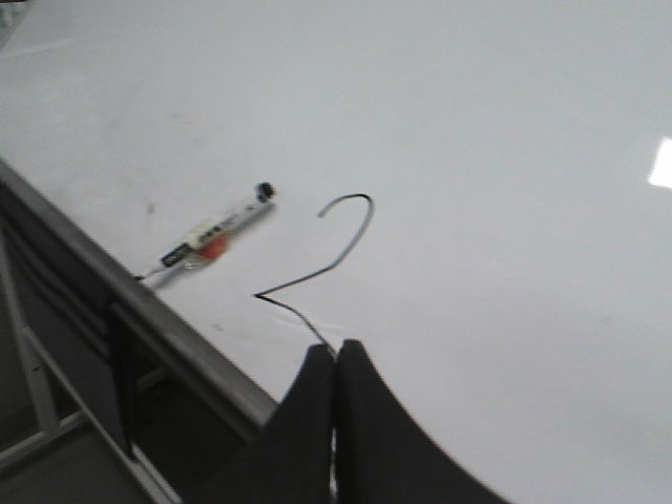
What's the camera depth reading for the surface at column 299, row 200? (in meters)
0.398

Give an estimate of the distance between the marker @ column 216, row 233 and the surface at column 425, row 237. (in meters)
0.170

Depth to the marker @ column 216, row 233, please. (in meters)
0.408

